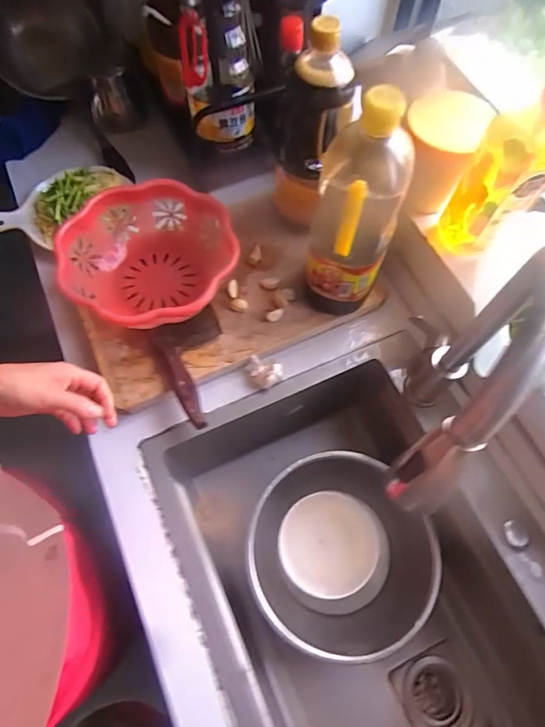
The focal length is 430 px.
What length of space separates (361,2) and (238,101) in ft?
1.73

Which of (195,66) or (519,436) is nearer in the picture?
(519,436)

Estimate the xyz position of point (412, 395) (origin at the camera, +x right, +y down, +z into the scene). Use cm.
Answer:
(20.7, 4.7, 63.9)

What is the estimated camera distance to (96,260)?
674mm

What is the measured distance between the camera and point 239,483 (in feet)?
2.62

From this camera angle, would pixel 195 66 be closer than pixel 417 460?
No

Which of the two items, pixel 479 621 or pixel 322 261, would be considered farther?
pixel 479 621

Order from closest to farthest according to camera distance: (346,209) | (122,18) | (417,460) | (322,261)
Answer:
1. (417,460)
2. (346,209)
3. (322,261)
4. (122,18)

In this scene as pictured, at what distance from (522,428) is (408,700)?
18.24 inches

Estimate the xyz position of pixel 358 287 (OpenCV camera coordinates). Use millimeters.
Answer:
(122, -108, 612)

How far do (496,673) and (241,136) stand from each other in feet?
3.14

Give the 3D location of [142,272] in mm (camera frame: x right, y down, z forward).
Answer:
(-207, -146, 689)

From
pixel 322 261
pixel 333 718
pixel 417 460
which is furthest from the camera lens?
pixel 333 718

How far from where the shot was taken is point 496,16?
33.30 inches

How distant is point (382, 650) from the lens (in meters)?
0.60

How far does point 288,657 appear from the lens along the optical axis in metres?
0.70

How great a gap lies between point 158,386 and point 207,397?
74mm

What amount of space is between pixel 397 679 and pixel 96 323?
72.8cm

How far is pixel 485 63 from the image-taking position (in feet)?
3.11

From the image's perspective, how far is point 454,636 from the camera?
0.70 m

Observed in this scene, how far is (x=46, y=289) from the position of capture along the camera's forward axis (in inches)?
29.06

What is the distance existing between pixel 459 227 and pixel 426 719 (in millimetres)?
761

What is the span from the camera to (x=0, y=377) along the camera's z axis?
0.43 metres
